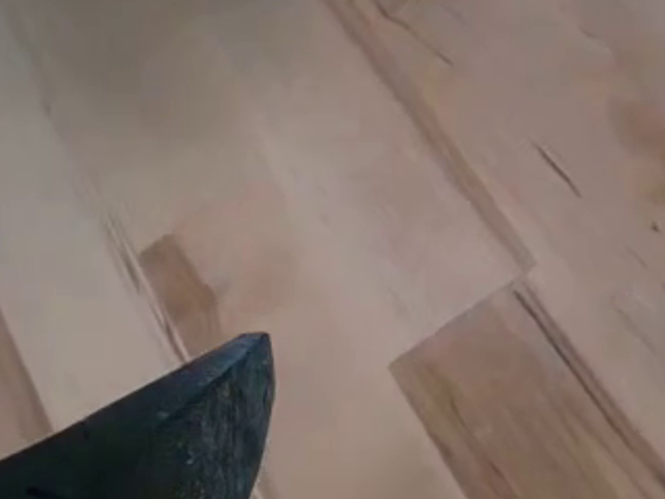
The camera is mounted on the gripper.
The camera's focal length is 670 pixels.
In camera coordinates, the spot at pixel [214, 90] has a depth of 0.195 m.
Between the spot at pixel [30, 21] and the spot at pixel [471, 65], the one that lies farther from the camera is the spot at pixel [30, 21].
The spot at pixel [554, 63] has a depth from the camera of 0.161 m.
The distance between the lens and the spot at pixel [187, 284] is 0.190 m.
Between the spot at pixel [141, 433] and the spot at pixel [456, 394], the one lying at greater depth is the spot at pixel [456, 394].
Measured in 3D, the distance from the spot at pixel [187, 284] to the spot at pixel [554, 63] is 0.112 m.
